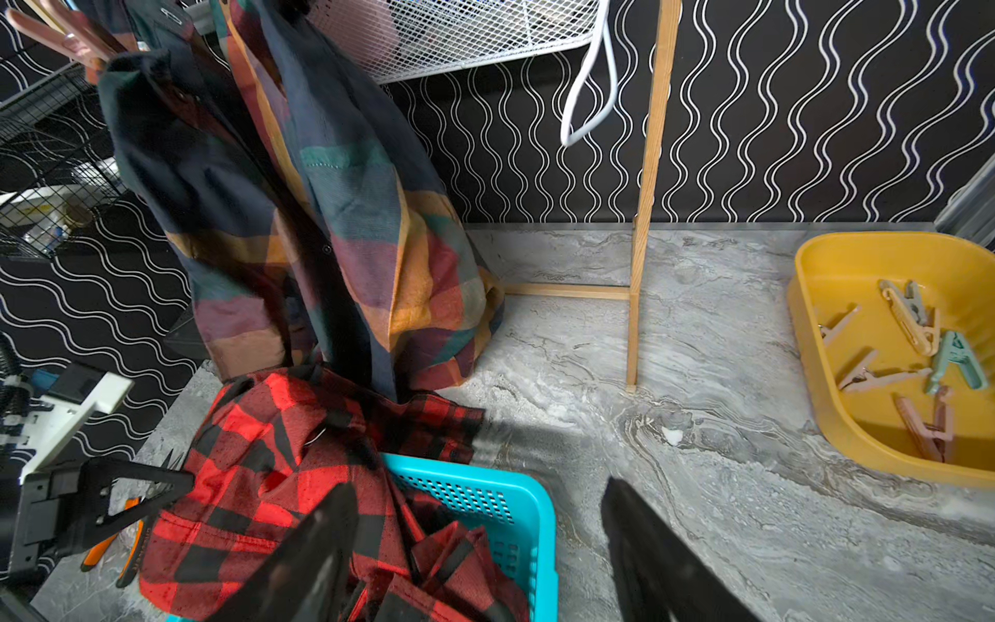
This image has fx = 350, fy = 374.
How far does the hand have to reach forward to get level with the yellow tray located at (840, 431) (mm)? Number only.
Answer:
181
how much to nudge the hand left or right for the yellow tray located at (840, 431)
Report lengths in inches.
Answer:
right by 13.0
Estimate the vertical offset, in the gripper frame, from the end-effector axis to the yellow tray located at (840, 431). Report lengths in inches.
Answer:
down by 6.0
